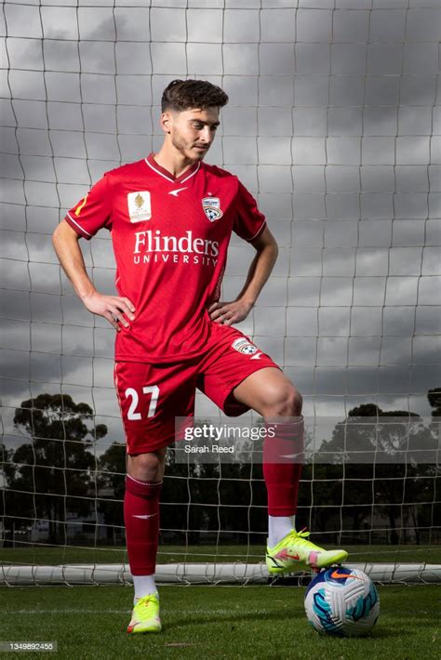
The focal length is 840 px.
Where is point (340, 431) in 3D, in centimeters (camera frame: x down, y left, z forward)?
(247, -293, 2044)

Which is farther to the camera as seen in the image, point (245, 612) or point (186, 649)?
point (245, 612)

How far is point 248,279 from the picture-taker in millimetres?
4891

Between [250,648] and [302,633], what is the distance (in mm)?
656

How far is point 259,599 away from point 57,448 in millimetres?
18695

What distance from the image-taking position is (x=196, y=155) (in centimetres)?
445

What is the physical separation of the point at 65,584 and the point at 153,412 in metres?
5.58

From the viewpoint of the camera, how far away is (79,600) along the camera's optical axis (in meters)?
7.74

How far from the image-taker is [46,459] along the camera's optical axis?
2577 centimetres

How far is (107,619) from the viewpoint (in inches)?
219

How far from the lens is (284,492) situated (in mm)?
4020

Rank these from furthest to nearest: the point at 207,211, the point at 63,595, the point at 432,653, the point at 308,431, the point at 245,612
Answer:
the point at 308,431 → the point at 63,595 → the point at 245,612 → the point at 207,211 → the point at 432,653

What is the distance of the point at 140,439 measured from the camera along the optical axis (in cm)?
445

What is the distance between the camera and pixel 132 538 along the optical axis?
4.74m

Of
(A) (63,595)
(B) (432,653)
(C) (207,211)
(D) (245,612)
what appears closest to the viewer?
(B) (432,653)

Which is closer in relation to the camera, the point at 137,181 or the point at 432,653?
the point at 432,653

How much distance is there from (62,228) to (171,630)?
92.1 inches

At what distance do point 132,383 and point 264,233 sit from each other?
1.24 m

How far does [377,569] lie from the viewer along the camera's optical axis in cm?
910

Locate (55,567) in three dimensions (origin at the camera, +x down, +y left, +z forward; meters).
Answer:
(2.59, 1.80, 9.16)

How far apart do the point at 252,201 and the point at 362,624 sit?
236 centimetres

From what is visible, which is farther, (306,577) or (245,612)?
(306,577)

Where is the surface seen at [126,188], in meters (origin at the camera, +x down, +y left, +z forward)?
(-0.78, 0.52, 4.64)
